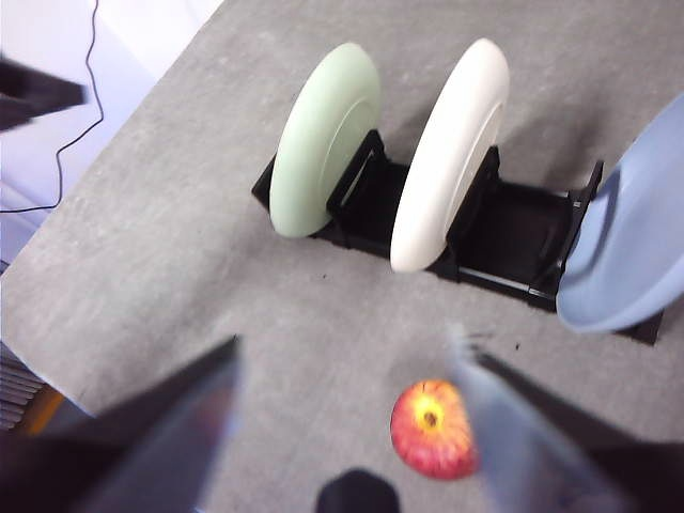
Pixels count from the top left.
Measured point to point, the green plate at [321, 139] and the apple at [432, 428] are 25.2 centimeters apart.
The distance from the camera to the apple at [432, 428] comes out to 35.6 centimeters.
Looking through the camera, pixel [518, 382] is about 10.4 centimeters away.
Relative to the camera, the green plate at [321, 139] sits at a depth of 41.9 centimeters.
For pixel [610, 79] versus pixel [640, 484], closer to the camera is pixel [640, 484].
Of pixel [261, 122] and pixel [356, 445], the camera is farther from pixel [261, 122].
